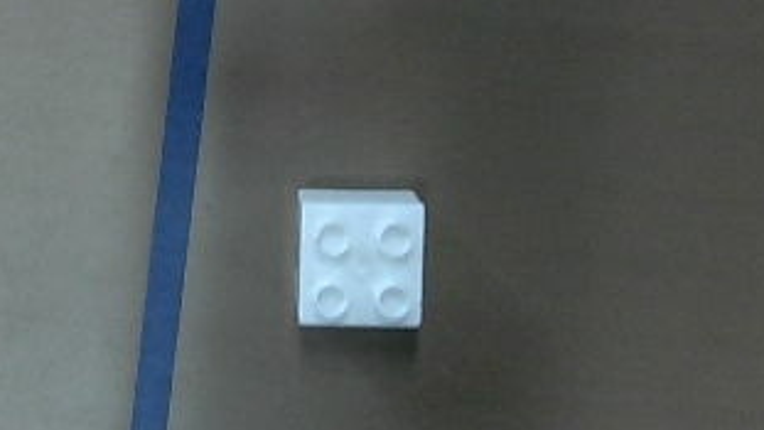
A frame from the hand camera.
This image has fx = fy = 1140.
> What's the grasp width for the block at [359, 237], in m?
0.031 meters
